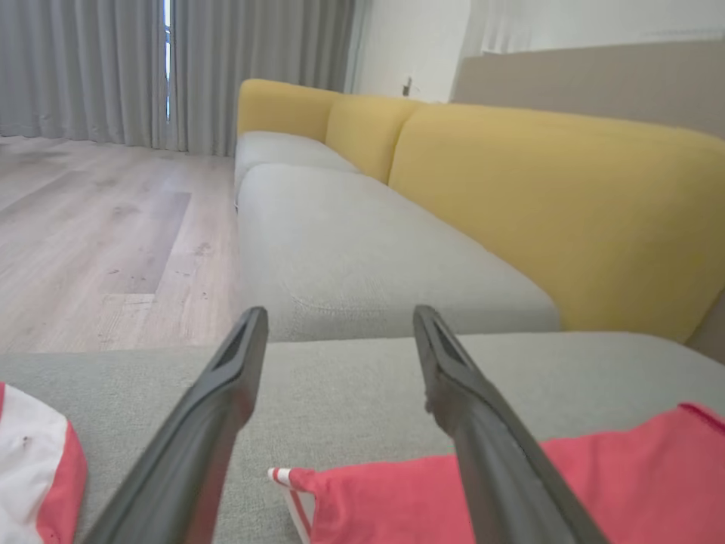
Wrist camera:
<question>Order the point at (557, 130) and the point at (185, 171) by distance to the camera: which is closest?</question>
<answer>Closer: the point at (557, 130)</answer>
<question>Is it the point at (93, 432) or the point at (627, 266) that's closer to the camera?</question>
<answer>It's the point at (93, 432).</answer>
<question>How far apart are the point at (93, 432) and the point at (185, 171) in real space, point to point?</question>
<answer>Around 106 inches.</answer>
<question>Find the distance between the point at (591, 327) and the camera.</question>
<answer>That's 29 inches.</answer>
<question>Checking: how far is the point at (557, 130) from the point at (717, 34)?</question>
<answer>~17 inches</answer>
<question>Need the closer of the point at (208, 157) and the point at (717, 34) to the camera.</question>
<answer>I'd say the point at (717, 34).</answer>
<question>What is the Euclidean distance between the point at (591, 327) and the point at (627, 266)?</question>
<answer>Close to 5 inches.</answer>
